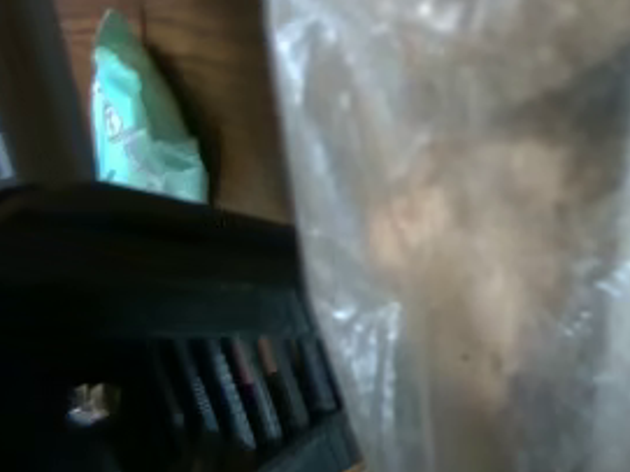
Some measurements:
| pixel x=573, y=303 distance to camera | 88 mm |
| pixel x=494, y=210 distance to camera | 95 mm |
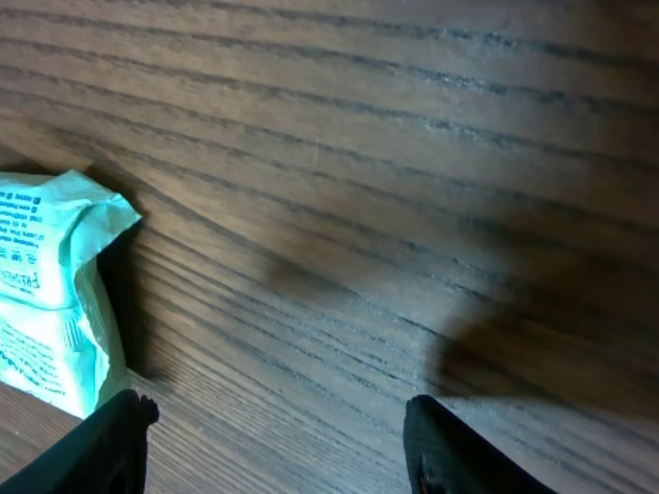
| pixel x=624, y=260 distance to camera | 79 mm |
| pixel x=388, y=104 distance to camera | 84 mm |
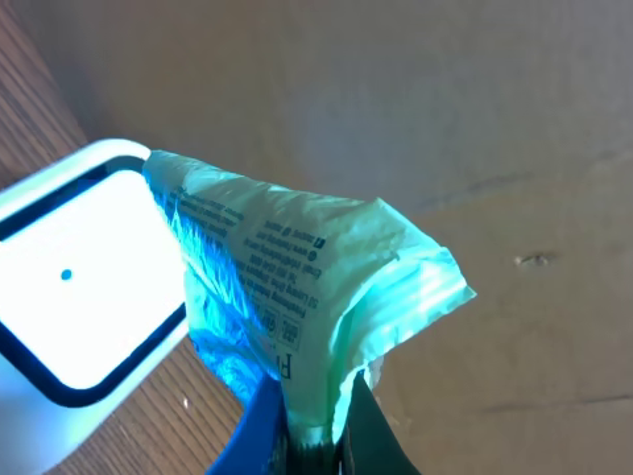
| pixel x=329, y=168 distance to camera | 243 mm |
| pixel x=116, y=90 distance to camera | 271 mm |
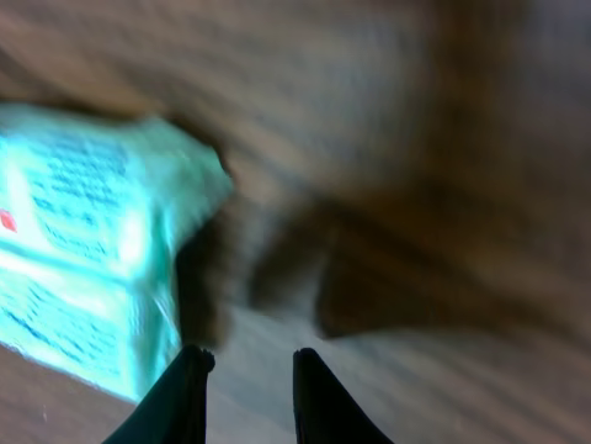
| pixel x=74, y=350 distance to camera | 93 mm |
| pixel x=539, y=200 distance to camera | 77 mm |
